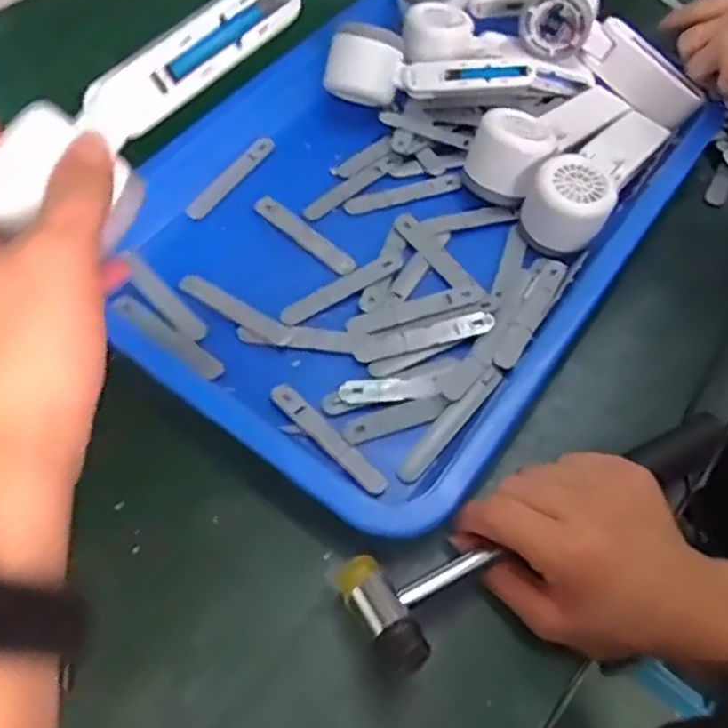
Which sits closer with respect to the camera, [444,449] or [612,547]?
[612,547]

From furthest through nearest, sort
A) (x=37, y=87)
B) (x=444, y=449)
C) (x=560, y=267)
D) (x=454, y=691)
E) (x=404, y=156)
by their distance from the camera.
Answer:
(x=37, y=87), (x=404, y=156), (x=560, y=267), (x=444, y=449), (x=454, y=691)

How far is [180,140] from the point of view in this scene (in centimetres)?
57.5

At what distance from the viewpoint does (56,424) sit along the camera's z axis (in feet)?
0.754

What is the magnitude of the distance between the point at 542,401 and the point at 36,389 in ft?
1.049

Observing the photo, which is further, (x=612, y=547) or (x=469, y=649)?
(x=469, y=649)

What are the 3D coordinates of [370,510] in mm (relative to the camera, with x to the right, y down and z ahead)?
(4, 79, 392)

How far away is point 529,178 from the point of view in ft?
1.653

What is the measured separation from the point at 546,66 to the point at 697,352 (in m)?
0.275

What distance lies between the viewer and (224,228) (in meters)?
0.535

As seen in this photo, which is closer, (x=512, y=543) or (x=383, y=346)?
(x=512, y=543)

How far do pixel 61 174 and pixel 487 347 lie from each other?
0.289 m

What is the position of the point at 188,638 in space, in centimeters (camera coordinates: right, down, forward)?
(-9.4, 14.7, 39.3)

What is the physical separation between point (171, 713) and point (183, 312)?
245 millimetres

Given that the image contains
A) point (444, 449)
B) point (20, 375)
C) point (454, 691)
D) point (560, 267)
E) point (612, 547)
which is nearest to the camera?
point (20, 375)

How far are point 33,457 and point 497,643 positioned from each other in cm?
27.3

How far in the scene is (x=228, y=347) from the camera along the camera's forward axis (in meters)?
0.482

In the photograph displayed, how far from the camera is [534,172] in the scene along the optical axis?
0.501m

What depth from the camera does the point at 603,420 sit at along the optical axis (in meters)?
0.454

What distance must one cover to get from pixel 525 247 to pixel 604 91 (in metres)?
0.183

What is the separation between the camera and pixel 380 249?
1.699 feet

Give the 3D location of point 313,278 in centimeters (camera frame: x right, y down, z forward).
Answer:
(-3.7, -6.3, 51.0)

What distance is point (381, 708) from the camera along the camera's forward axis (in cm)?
37.8
